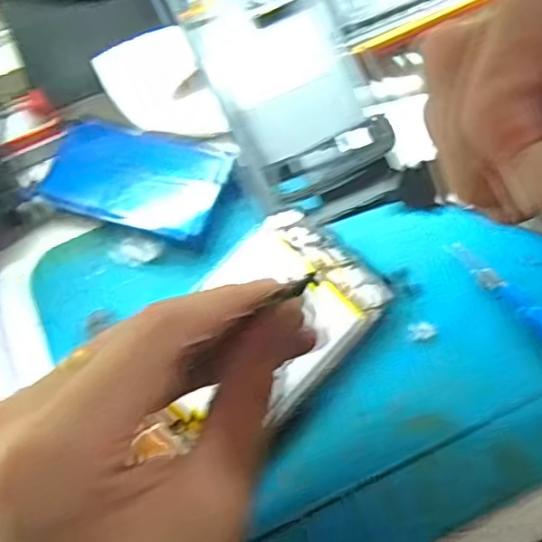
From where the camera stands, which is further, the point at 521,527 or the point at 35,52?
the point at 35,52

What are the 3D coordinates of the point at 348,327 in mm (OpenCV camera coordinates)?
(36, 25, 252)

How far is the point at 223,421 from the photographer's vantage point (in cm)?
16.8

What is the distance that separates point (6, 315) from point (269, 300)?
0.550 ft

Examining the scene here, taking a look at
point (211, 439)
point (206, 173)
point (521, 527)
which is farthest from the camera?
point (206, 173)

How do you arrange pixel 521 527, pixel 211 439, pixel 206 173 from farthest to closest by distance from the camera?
pixel 206 173, pixel 521 527, pixel 211 439

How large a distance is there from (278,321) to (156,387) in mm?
42

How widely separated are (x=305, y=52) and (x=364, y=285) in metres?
0.12

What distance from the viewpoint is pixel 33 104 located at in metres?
0.31

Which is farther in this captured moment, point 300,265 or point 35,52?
point 35,52

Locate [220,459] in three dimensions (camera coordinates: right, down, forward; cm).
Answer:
(-1.4, 5.3, 16.6)

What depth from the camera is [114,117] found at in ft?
0.99

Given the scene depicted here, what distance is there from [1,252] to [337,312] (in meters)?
0.17

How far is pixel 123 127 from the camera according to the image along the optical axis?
0.30m

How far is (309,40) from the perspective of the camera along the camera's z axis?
29.1cm

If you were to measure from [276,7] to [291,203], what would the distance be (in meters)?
0.10

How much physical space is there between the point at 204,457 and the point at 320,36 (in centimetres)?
21.8

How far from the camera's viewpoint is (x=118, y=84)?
0.30 metres

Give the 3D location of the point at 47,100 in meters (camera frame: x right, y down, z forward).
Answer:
(-0.114, -0.088, 0.309)

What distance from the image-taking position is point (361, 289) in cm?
26.1

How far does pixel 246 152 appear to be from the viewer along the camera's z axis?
0.29m

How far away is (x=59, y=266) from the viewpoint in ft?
0.97

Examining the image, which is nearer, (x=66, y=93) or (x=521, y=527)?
(x=521, y=527)
